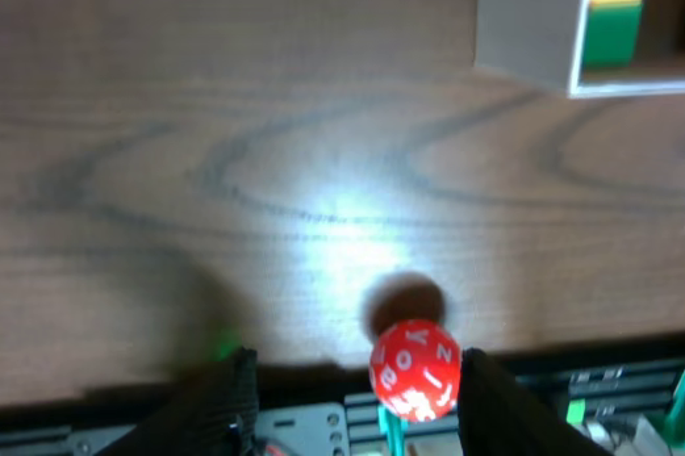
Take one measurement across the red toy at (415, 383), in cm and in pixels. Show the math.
Actual span ≈ 6.2 cm
Edge pixels: (415, 319), (415, 421)
Apparent span = 421 - 319 = 102 px
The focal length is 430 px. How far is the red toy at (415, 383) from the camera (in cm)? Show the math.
Depth = focal length × actual span / apparent span = 430 × 6.2 / 102 = 26.1 cm
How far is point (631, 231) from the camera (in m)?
0.291
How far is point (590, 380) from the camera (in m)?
0.322
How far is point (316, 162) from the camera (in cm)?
25.6
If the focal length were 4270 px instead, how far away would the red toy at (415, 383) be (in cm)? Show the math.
Depth = focal length × actual span / apparent span = 4270 × 6.2 / 102 = 259.5 cm
